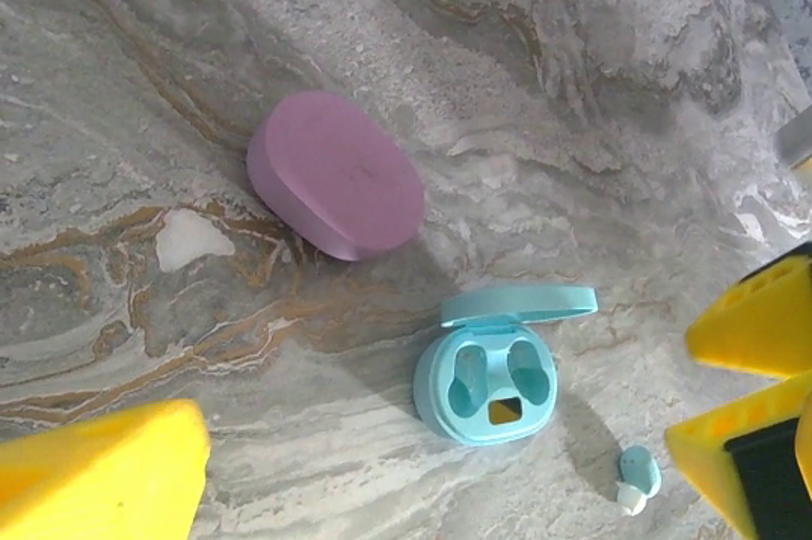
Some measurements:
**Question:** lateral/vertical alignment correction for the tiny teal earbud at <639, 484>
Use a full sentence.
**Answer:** The end effector points straight at the tiny teal earbud at <639, 484> after shifting 6.2cm to the right and 14.7cm down.

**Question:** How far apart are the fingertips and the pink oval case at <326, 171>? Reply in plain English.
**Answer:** Distance from the fingertips to the pink oval case at <326, 171>: 11.2cm.

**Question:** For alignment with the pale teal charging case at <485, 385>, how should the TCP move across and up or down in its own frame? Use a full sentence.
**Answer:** The alignment correction needed for the pale teal charging case at <485, 385> in the tool frame is 0.4cm to the left and 7.5cm down.

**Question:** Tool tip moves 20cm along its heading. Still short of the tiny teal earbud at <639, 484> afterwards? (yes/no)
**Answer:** no

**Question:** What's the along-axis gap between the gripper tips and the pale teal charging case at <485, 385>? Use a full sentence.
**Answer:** To be level with the pale teal charging case at <485, 385>, the gripper must still advance 9.2cm.

